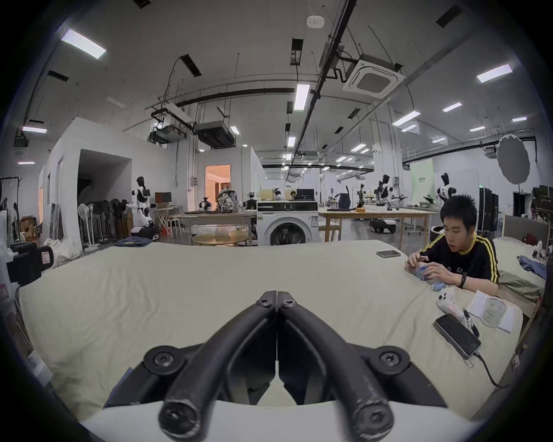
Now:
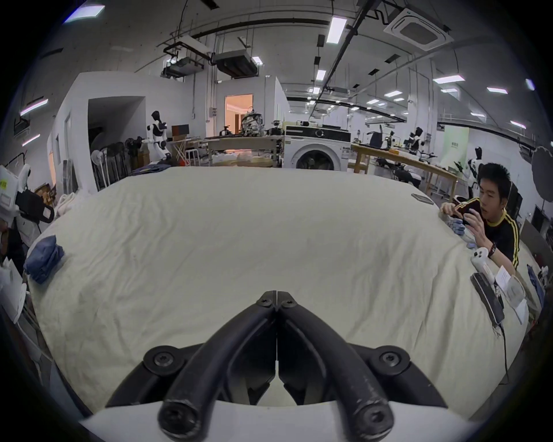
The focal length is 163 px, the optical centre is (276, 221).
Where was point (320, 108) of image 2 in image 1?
[294, 172]
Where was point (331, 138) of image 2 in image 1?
[299, 210]
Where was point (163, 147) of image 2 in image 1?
[146, 213]
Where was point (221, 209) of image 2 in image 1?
[196, 295]
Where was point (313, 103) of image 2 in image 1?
[287, 168]
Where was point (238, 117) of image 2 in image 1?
[218, 186]
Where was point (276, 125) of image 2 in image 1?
[252, 197]
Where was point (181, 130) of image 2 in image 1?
[164, 198]
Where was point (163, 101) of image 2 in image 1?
[148, 166]
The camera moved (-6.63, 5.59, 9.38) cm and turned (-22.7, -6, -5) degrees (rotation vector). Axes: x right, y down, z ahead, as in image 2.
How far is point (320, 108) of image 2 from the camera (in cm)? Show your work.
Same point in image 1: (294, 172)
Lens distortion: too large to triangulate
Depth by eye ≈ 659.6 cm
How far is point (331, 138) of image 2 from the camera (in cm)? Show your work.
Same point in image 1: (299, 210)
Lens distortion: too large to triangulate
Depth by eye ≈ 124.4 cm
